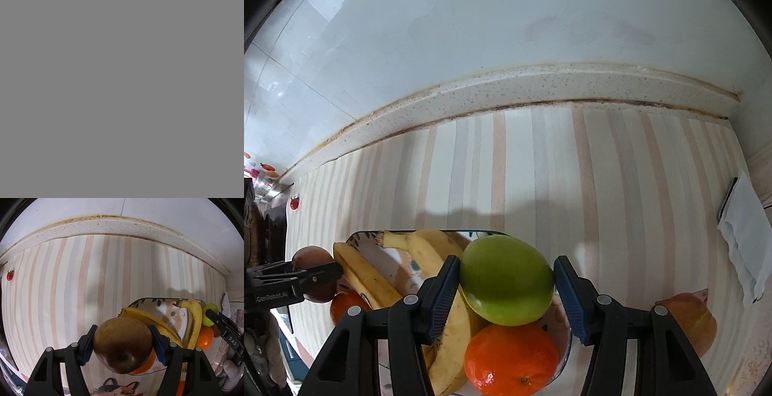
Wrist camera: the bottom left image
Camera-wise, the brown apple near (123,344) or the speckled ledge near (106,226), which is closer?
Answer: brown apple
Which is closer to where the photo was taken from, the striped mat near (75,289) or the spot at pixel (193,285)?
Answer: striped mat near (75,289)
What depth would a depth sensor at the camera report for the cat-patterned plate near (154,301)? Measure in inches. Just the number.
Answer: 5.9
